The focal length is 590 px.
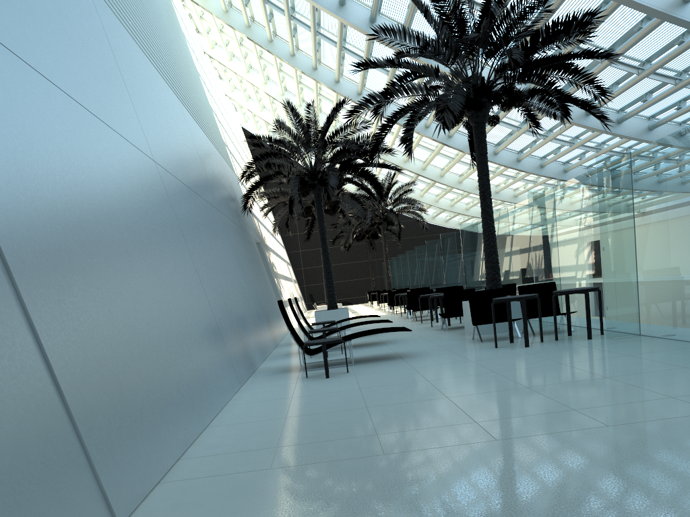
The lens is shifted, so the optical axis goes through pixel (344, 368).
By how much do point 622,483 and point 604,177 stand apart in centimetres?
664

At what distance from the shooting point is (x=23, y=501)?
2642 millimetres

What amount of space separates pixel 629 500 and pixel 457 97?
8794 mm

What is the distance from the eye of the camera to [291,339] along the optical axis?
16.2 metres

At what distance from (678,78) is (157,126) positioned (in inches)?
487

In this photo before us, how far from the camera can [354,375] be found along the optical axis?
324 inches

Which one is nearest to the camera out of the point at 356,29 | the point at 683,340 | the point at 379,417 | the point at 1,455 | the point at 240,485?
the point at 1,455

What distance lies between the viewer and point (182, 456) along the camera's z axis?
4.88 metres

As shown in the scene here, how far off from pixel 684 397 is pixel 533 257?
704cm

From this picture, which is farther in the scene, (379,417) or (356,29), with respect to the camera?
(356,29)

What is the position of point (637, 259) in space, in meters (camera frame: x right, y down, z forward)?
(4.27, -1.58, 8.57)

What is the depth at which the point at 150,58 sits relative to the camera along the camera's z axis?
1078 cm

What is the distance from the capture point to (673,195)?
754 cm

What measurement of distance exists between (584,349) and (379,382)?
2966 mm

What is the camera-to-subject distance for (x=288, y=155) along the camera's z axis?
1629 centimetres

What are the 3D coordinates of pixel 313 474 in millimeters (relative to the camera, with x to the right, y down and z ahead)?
(-211, 721, 3949)

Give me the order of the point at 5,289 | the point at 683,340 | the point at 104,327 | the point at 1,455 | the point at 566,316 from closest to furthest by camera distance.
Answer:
the point at 1,455
the point at 5,289
the point at 104,327
the point at 683,340
the point at 566,316

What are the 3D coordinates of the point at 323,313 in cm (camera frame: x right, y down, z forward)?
(-64, -158, 1706)

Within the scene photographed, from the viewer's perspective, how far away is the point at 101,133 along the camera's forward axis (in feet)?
19.2

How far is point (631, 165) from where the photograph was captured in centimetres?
842

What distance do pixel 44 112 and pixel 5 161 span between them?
1.20 metres

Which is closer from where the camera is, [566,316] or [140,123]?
[140,123]

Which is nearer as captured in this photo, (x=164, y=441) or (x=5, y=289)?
(x=5, y=289)
